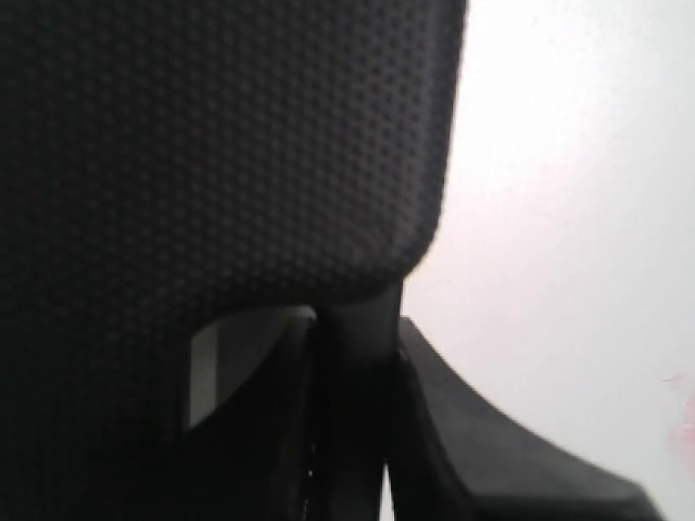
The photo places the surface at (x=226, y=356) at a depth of 13.0 centimeters.
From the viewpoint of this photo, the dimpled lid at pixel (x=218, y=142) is 7.4 centimeters away.
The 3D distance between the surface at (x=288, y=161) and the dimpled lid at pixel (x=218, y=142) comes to 1.0 centimeters.
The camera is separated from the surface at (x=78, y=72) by 6.9 centimeters.
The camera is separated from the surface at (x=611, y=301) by 15.6 centimeters.
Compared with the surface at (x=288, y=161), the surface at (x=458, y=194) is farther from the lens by 5.7 centimeters.
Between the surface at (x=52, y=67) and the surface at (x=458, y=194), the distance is 9.3 centimeters.
